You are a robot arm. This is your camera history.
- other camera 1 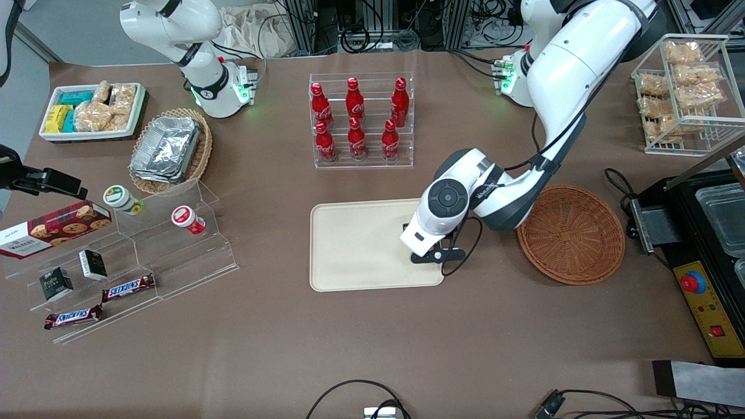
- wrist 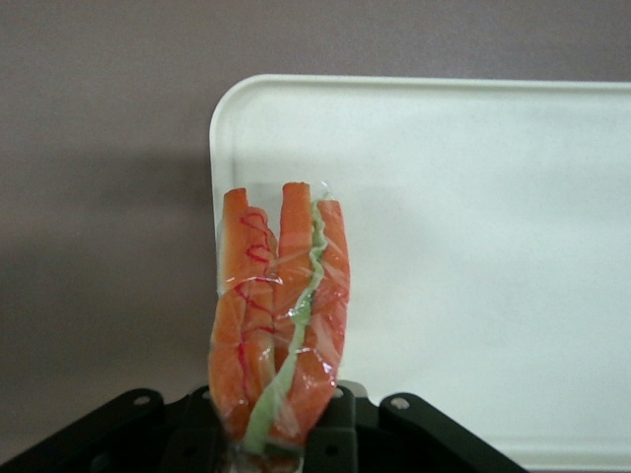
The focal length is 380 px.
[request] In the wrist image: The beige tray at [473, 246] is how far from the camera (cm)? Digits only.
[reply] 24.4
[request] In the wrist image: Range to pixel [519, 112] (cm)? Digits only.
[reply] 22.2
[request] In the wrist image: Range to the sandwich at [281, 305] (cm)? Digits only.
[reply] 11.7
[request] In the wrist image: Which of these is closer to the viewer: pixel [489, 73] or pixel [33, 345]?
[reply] pixel [489, 73]
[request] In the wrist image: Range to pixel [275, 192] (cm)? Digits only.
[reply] 23.2
